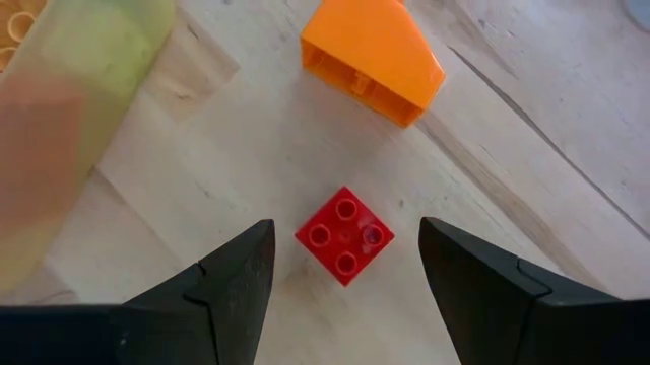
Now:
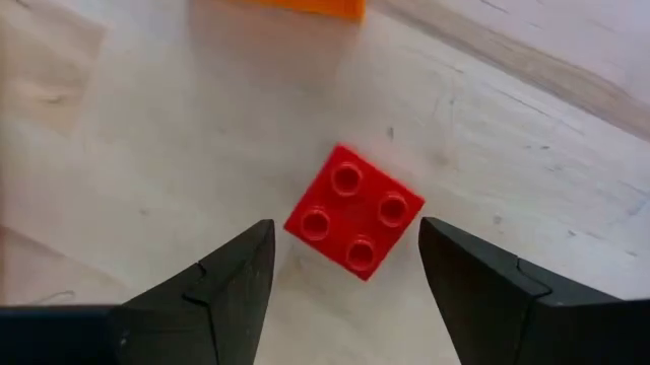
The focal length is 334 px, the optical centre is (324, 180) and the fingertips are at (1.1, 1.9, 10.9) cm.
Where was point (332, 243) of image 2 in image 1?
[327, 252]
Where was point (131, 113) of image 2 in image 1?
[232, 126]
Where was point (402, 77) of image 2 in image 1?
[419, 172]
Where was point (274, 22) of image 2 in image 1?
[350, 108]
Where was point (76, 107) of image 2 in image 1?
[195, 108]
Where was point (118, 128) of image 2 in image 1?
[217, 132]
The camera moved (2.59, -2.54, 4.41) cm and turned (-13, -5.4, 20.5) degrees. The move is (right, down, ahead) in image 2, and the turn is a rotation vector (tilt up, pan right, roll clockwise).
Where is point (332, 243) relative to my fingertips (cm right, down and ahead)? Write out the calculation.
Match in image 1: (327, 252)
Lens distortion: small
Corrected for the turn = (327, 252) rotated by (13, 5.4, -20.5) degrees = (369, 166)
Shift in y = 166 - 243 = -77 px
Pixels from centre = 166 - 180 = -14 px
Depth = (focal length * move down - pixels from centre * move ahead) / shift = (334 * (-2.54) - (-14) * 4.41) / (-77) = (-848.36 - (-61.74)) / (-77) = -786.62 / (-77) = 10.2 cm
Right of the camera = (x - centre x) * depth / focal length = (332 - 324) * 10.2 / 334 = 0.2 cm
Down from the camera = (y - centre y) * depth / focal length = (243 - 180) * 10.2 / 334 = 1.9 cm
Offset = (right, down, depth) - fingertips = (0.2, 1.9, 10.2) - (1.1, 1.9, 10.9) = (-0.9, 0.0, -0.7) cm
Between the fingers? yes
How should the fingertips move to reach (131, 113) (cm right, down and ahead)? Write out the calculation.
Match in image 1: (232, 126)
Lens distortion: small
Corrected for the turn = (232, 126) rotated by (13, 5.4, -20.5) degrees = (234, 80)
Shift in x = 234 - 131 = 103 px
Pixels from centre = 234 - 324 = -90 px
Depth = (focal length * move right - pixels from centre * move ahead) / shift = (334 * 2.59 - (-90) * 4.41) / 103 = (865.06 - (-396.9)) / 103 = 1261.96 / 103 = 12.3 cm
Right of the camera = (x - centre x) * depth / focal length = (131 - 324) * 12.3 / 334 = -7.1 cm
Down from the camera = (y - centre y) * depth / focal length = (113 - 180) * 12.3 / 334 = -2.5 cm
Offset = (right, down, depth) - fingertips = (-7.1, -2.5, 12.3) - (1.1, 1.9, 10.9) = (-8.2, -4.4, 1.4) cm
Between the fingers? no
